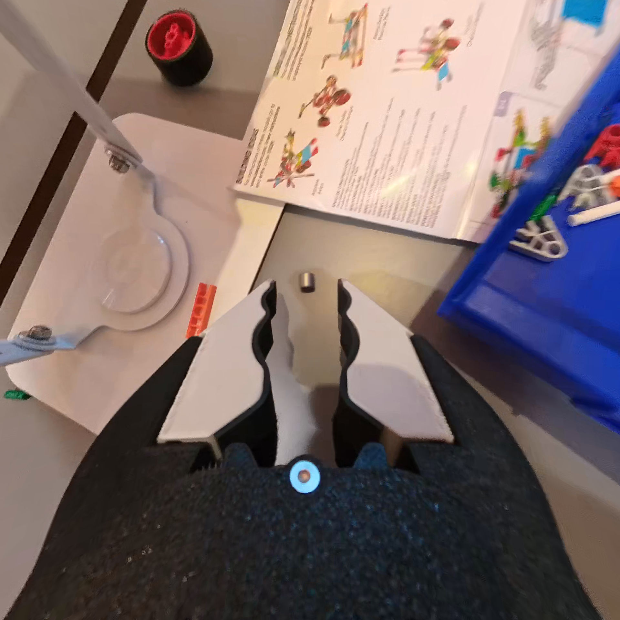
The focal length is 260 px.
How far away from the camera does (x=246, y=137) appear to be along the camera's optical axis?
17.5 cm

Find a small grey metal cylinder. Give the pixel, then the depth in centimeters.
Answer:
(306, 282), 15.9 centimeters

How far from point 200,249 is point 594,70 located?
25.3 centimetres

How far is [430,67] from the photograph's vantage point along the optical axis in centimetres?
15.2

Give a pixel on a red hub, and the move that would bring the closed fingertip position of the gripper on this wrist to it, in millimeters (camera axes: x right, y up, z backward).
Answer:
(178,50), offset (-97, 175, -40)

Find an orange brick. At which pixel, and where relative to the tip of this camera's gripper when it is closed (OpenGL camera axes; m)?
(201,310), offset (-0.073, -0.016, -0.023)

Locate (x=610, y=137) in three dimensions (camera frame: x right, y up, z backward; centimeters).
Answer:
(15.7, 9.0, -13.6)

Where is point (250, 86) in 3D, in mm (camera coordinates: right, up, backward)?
(-44, 165, -192)

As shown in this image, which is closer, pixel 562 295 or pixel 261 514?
pixel 261 514

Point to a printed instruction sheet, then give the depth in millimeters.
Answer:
(386, 117), 158 millimeters

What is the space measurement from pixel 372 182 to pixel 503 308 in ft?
0.34

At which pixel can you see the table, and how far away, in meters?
(352,248), 0.165 meters

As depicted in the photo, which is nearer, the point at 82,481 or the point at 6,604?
the point at 82,481

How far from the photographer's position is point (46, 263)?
20.0 cm

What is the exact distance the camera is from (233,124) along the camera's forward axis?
0.19 meters

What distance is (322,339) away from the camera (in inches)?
6.39

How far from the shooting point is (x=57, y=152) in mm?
218

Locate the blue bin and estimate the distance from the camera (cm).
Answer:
(496, 322), 9.7 cm

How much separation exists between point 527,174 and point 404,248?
75 mm

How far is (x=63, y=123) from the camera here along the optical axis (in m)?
0.22

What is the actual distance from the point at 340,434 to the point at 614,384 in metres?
0.12

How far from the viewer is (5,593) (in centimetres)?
18.1

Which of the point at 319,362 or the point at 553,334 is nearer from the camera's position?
the point at 553,334
